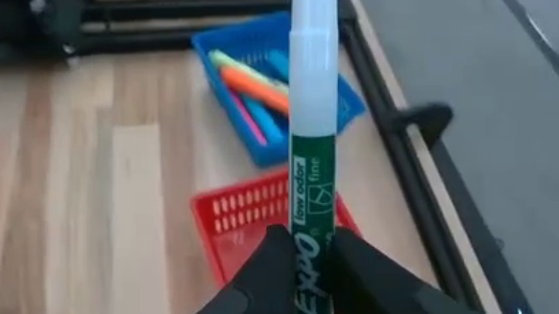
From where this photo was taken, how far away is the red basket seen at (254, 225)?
38.9 cm
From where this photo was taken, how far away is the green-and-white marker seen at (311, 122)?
8.9 cm
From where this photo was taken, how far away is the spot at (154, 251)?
37.0 cm
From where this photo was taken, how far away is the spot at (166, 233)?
38.0 cm
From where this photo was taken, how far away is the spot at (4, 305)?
33.1 cm
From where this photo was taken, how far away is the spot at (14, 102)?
43.9 cm
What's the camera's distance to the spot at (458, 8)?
212.5 cm
